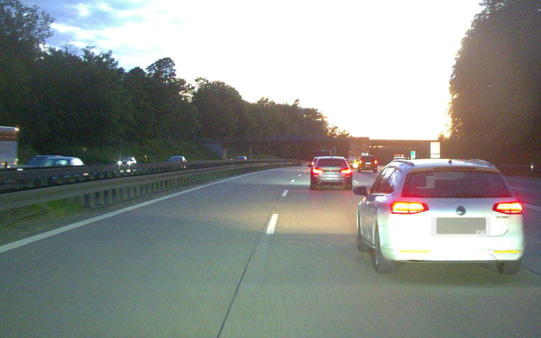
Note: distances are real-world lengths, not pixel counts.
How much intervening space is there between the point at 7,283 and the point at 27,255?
3106 millimetres

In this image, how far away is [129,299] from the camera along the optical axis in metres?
10.1

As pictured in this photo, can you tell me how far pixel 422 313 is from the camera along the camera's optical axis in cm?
927

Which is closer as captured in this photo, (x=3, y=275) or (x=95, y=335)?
(x=95, y=335)

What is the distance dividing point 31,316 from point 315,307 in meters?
2.77

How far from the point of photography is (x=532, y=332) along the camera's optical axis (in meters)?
8.26

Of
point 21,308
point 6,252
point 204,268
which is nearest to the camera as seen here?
point 21,308

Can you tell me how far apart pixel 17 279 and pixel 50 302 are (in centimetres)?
198

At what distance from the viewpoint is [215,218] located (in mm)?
22263

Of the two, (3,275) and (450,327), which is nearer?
(450,327)

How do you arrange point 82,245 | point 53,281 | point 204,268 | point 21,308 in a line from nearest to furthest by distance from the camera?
point 21,308, point 53,281, point 204,268, point 82,245

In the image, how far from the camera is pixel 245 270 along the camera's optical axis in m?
12.6

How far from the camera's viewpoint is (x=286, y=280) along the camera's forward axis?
1151cm

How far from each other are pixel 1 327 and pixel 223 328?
1.94 meters

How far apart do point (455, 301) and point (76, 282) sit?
4358 mm

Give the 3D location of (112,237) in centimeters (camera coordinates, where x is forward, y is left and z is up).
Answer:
(1725, 281, -120)

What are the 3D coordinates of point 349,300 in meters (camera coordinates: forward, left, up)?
(10.01, -0.81, -1.34)

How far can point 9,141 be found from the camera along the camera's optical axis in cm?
7698

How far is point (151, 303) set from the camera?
9.78m

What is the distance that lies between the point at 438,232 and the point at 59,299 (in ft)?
13.1

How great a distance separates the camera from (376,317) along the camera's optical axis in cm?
899

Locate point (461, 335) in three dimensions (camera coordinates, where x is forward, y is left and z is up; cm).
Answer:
(806, -158, -138)

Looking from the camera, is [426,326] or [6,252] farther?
[6,252]
